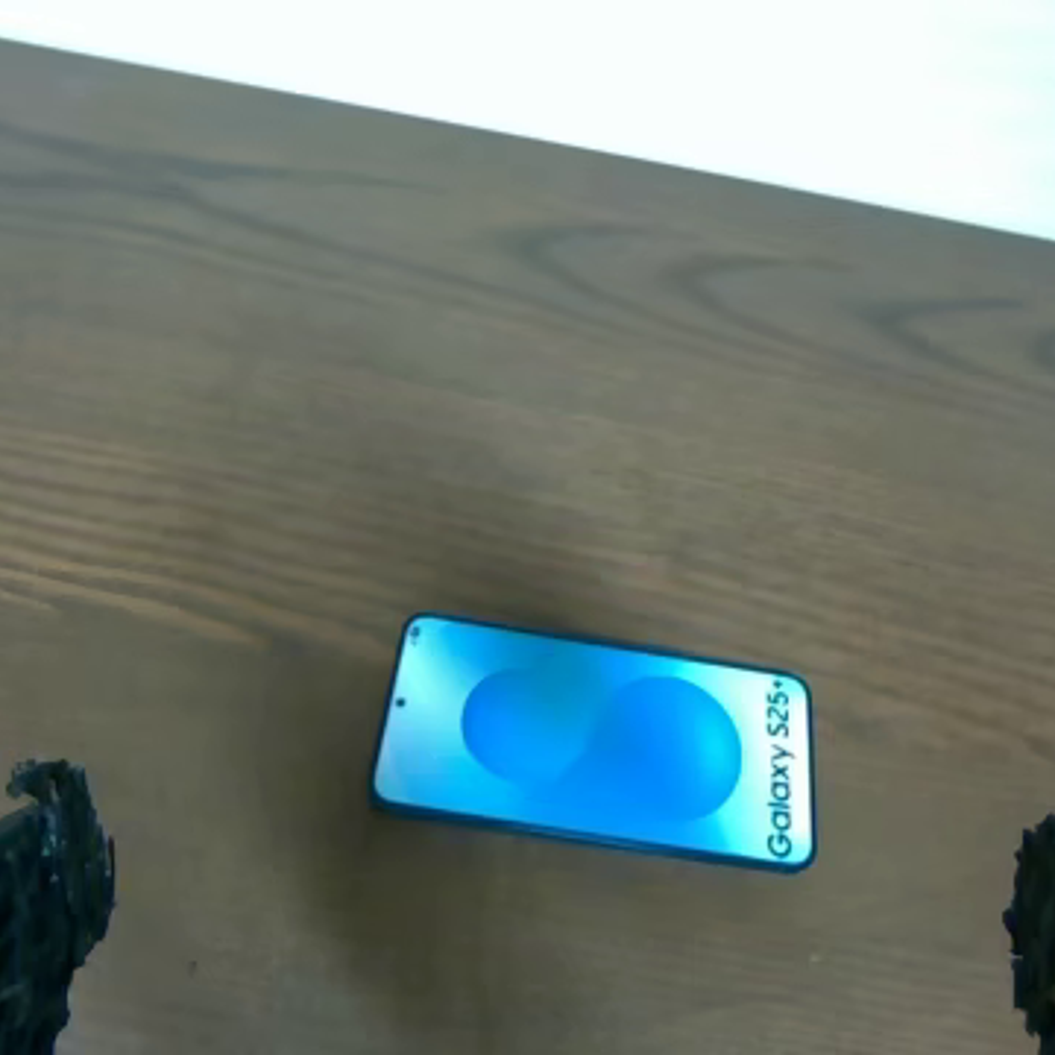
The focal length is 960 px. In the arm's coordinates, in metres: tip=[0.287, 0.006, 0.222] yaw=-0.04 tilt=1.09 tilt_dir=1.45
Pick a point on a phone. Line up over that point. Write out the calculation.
Phone: at (569, 737)
Spot straight below the gripper: below the image
Offset right in the image: about 0.039 m
Offset up in the image: about 0.113 m
Image right, in the arm's axes = (cos(yaw), sin(yaw)) = (cos(-0.04), sin(-0.04)) = (0.999, -0.040)
Image up, in the arm's axes = (-sin(yaw), cos(yaw)) = (0.040, 0.999)
Move = offset right * image right + offset up * image up = 0.039 * (0.999, -0.040) + 0.113 * (0.040, 0.999) = (0.043, 0.111) m
New position = tip + move = (0.287, 0.006) + (0.043, 0.111) = (0.330, 0.117) m
Distance to move = sqrt(0.043^2 + 0.111^2) = 0.119 m
Lined up before the move (within 0.02 m)? 0.119 >= 0.02, so no
